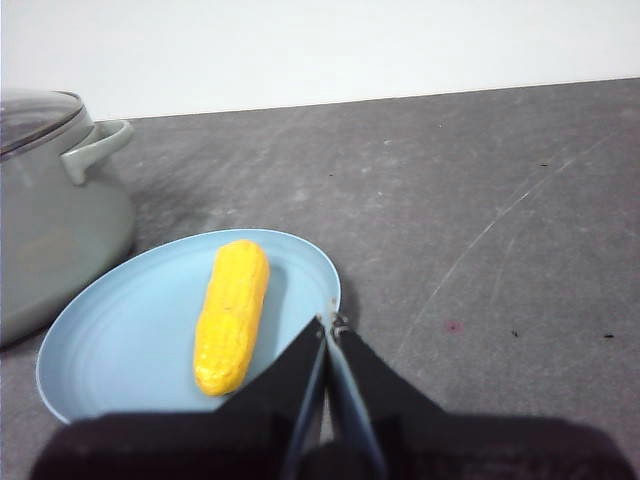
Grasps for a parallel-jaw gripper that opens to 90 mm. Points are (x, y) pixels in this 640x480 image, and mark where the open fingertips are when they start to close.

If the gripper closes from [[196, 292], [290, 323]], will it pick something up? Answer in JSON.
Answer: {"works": true}

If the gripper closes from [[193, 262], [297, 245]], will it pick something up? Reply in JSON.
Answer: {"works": false, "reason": "misses"}

